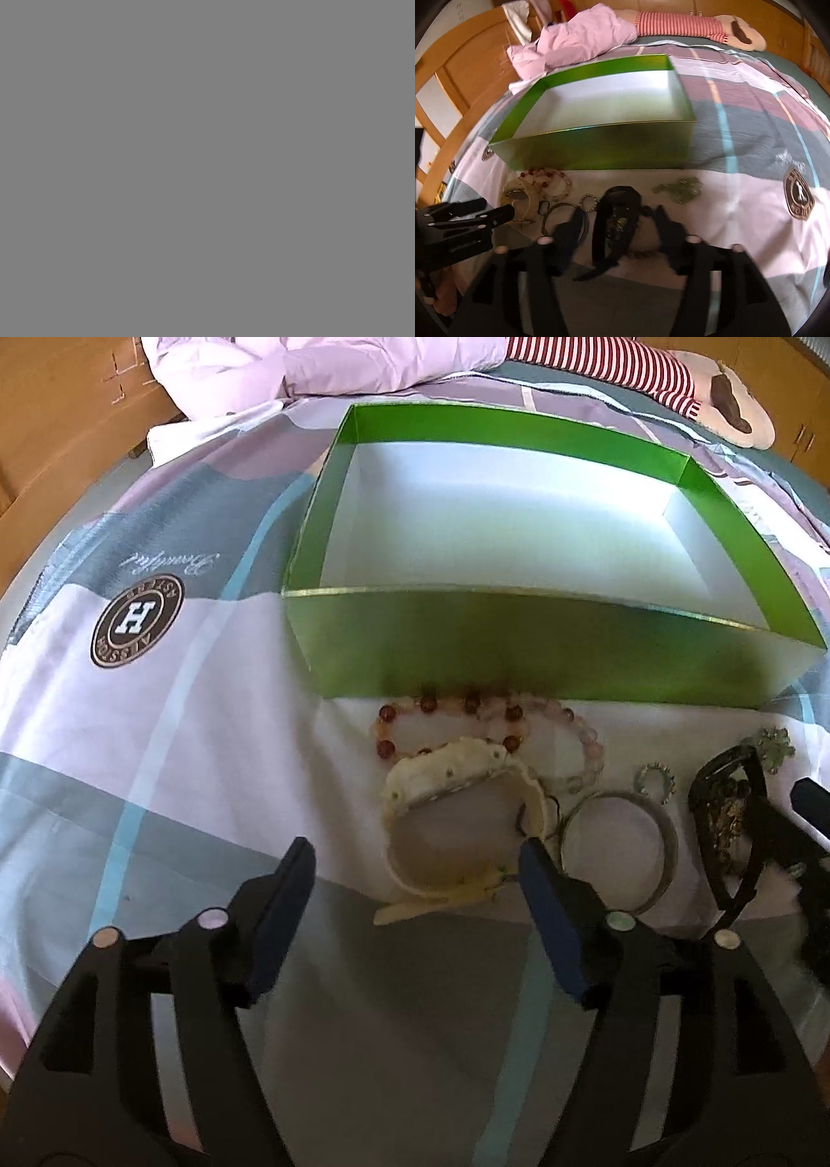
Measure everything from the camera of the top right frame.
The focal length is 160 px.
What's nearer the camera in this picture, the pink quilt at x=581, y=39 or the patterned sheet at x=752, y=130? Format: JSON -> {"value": "patterned sheet"}
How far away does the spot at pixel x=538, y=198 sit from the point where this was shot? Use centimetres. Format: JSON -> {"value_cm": 18.9}
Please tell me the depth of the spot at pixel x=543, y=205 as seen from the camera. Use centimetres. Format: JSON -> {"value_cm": 18.5}
